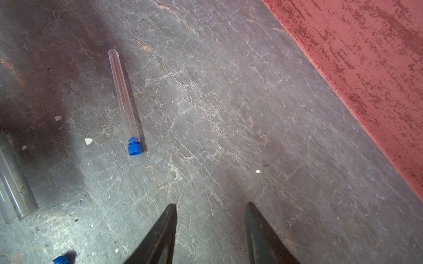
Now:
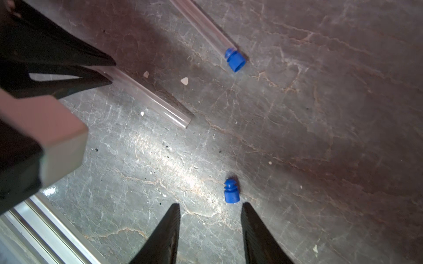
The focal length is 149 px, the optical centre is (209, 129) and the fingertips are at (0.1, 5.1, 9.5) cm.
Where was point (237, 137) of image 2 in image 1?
[101, 212]
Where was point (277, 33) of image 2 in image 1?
[173, 145]
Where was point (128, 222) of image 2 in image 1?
out of view
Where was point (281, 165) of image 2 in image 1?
[124, 257]
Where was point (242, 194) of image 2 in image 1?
out of view
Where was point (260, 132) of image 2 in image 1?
[124, 215]
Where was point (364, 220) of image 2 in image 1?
out of view
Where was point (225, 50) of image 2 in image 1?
[131, 137]
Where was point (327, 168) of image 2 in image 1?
out of view
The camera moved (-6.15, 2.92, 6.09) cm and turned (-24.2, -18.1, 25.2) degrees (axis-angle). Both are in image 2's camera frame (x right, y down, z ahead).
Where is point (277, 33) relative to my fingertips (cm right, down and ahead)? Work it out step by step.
Match in image 1: (173, 145)
Lens distortion: small
With the camera's turn undone = (173, 145) rotated by (24.2, 18.1, -25.2) degrees = (216, 86)
Parallax in x = 216 − 277 = -61 px
Pixels from centre = 216 − 209 = 7 px
Depth = (focal length × move right − pixels from centre × move ahead) / parallax = (149 × (-6.15) − 7 × 6.09) / (-61) = (-916.35 − 42.63) / (-61) = -958.98 / (-61) = 15.7 cm
Right of the camera ≈ 7.2 cm
Down from the camera ≈ -9.5 cm
Offset = (right, down, depth) − fingertips = (7.2, -9.5, 15.7) − (0.1, 5.1, 9.5) = (7.1, -14.6, 6.2) cm
Between the fingers? no
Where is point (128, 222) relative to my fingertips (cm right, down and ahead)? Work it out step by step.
Match in image 1: out of view, so can't triangulate
Estimated depth ≈ 18.7 cm
Right of the camera ≈ -10.1 cm
Down from the camera ≈ 11.0 cm
Offset = (right, down, depth) − fingertips = (-10.1, 11.0, 18.7) − (0.1, 5.1, 9.5) = (-10.2, 5.9, 9.2) cm
Between the fingers? no
